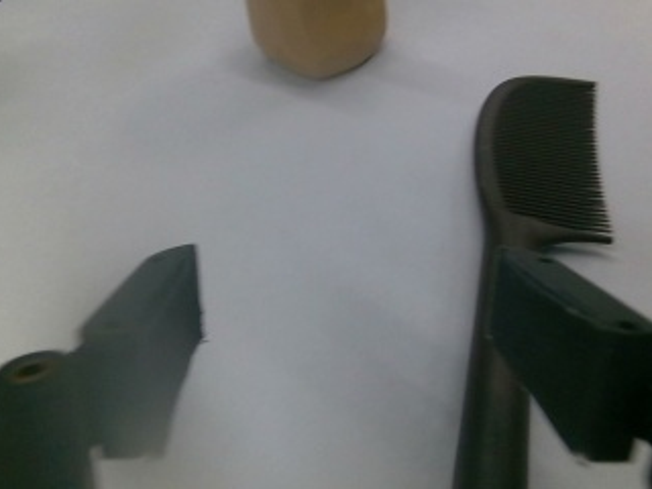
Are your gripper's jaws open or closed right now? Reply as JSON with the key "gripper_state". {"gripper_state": "open"}
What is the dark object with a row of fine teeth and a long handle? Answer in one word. Comb
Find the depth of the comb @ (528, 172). 0.193 m
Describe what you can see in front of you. A dark comb with a long handle lies on a plain white surface on the right, partly hidden by one of my gripper's dark jaws. The other jaw is at the lower left, with empty surface between them. At the top edge, the lower part of a tan or light brown object is visible.
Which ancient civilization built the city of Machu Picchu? The Inca civilization built Machu Picchu in the 15th century.
